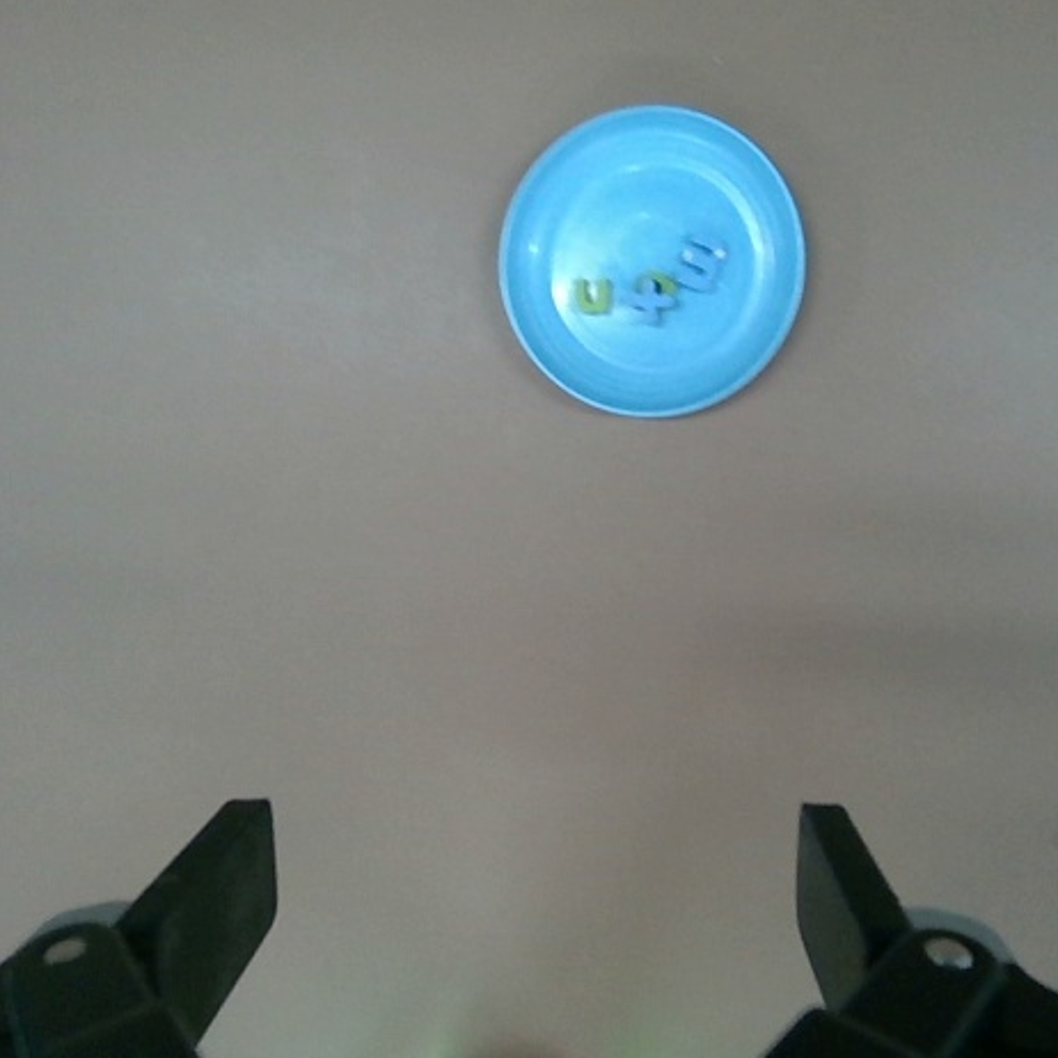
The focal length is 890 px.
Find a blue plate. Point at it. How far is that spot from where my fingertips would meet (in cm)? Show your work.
Where the fingertips would meet: at (535, 853), depth ≈ 16.4 cm
Blue plate: at (736, 177), depth ≈ 58.3 cm
Forward = object depth - fingertip depth = 58.3 - 16.4 = 41.9 cm
Right of the fingertips ≈ 10.6 cm
Down from the fingertips ≈ -28.7 cm
Total distance = √(forward² + right² + down²) = √(41.9² + 10.6² + (-28.7)²) = 51.9 cm
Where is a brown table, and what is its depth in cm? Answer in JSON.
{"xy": [195, 530], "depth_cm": 66.0}
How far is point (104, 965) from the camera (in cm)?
10.2
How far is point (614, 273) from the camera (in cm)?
60.5
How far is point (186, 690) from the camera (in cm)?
67.9
